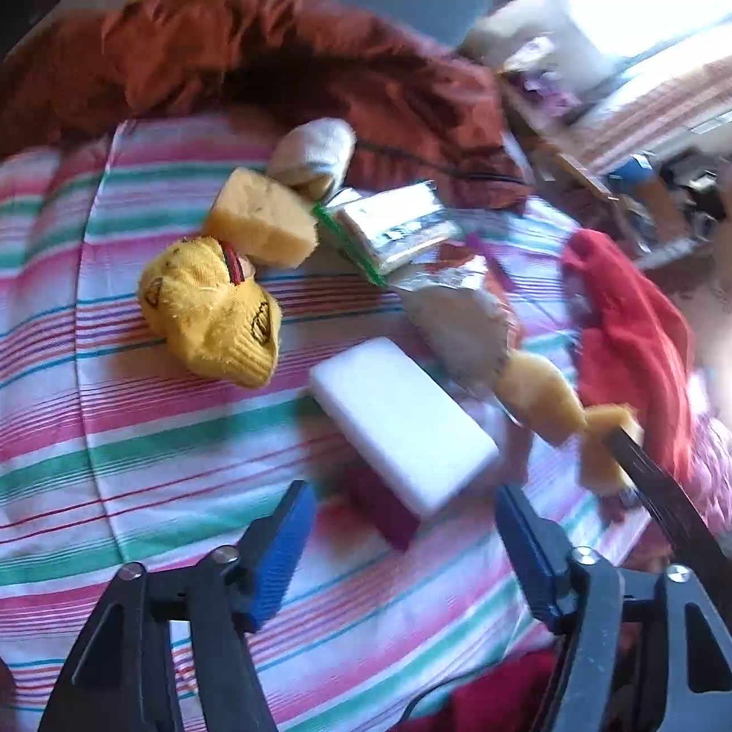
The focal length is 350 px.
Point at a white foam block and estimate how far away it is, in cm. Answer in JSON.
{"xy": [410, 431], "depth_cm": 17.3}
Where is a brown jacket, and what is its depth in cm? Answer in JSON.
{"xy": [422, 110], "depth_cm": 23.1}
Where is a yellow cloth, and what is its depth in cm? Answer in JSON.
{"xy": [219, 324], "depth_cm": 12.8}
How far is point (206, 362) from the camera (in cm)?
12.9
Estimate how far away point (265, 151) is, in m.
0.204
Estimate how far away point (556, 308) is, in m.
0.389
